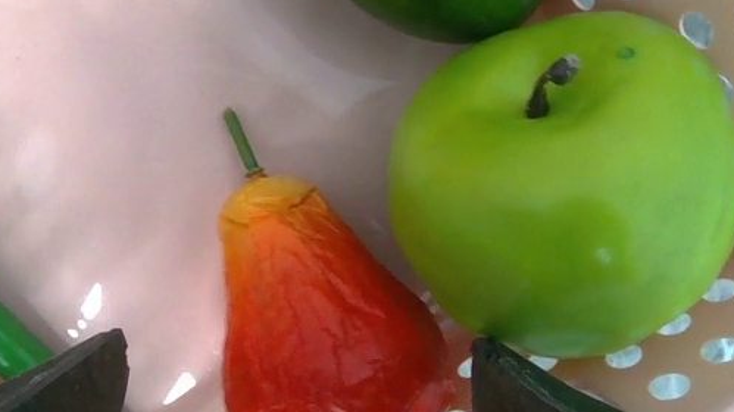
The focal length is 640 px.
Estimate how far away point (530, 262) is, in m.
0.128
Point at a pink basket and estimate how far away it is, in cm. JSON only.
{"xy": [33, 50], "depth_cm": 16.4}
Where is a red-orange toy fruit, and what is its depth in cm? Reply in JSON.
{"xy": [336, 380], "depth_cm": 14.5}
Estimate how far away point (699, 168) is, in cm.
12.2
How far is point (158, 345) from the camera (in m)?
0.189
